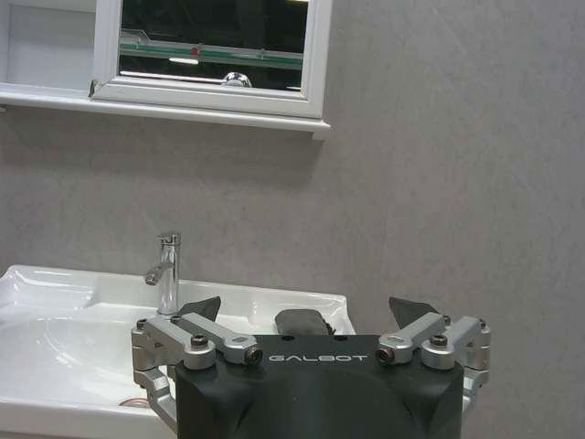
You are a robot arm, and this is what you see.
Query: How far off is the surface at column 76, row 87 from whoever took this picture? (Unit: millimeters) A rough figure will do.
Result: It's 843 mm away.
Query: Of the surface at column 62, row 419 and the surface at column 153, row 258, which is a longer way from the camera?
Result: It's the surface at column 153, row 258.
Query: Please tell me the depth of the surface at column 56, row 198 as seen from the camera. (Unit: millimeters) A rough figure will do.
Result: 862 mm, roughly.
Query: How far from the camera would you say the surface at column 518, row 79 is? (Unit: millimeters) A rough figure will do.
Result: I'd say 837 mm.
